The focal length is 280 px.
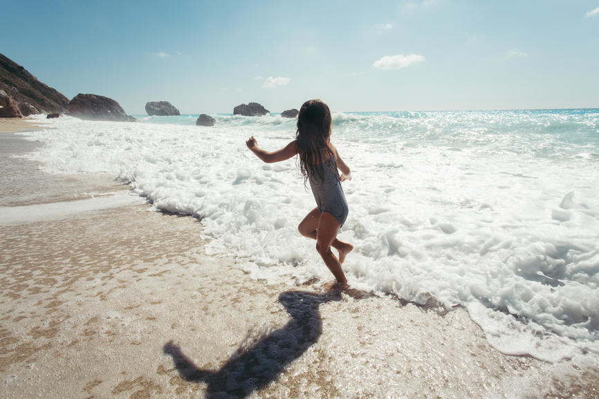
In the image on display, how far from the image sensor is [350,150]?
9.07m

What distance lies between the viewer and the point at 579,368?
156 cm

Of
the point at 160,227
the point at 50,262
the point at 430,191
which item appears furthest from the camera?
the point at 430,191

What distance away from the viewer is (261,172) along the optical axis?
17.7 feet

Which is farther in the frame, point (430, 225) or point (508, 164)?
point (508, 164)

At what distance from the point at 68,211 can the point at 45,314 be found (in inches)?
104

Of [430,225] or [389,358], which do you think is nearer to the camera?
[389,358]

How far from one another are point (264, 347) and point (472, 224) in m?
2.59

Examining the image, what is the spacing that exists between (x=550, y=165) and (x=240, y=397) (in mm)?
7250

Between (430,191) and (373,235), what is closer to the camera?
(373,235)

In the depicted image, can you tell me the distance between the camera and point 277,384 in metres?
1.44

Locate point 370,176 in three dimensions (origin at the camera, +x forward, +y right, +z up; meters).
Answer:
(5.32, 1.34, 0.43)

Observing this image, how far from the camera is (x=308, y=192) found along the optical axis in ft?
14.4

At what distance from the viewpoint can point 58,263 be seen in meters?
2.61

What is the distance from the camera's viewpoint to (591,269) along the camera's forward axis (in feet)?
7.41

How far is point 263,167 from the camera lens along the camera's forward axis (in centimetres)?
577

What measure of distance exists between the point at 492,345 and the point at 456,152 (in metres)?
7.53

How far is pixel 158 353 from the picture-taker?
1.62m

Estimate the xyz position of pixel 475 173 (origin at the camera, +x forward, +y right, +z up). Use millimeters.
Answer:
(5316, 3339, 485)

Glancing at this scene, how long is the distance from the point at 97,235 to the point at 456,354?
3.67 m

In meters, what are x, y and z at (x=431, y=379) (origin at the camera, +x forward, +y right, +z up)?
(1.47, 0.69, -0.95)

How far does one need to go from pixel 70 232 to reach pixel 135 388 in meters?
2.72

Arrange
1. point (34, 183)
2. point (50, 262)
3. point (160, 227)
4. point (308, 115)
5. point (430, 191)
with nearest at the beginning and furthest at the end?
point (308, 115), point (50, 262), point (160, 227), point (430, 191), point (34, 183)
